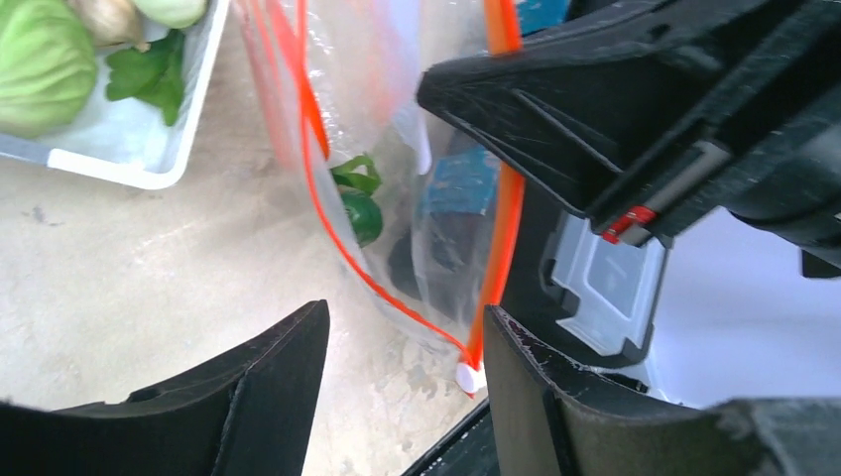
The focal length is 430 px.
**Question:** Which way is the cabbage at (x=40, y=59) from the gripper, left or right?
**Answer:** left

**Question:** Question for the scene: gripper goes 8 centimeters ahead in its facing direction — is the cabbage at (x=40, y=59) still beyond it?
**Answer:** yes

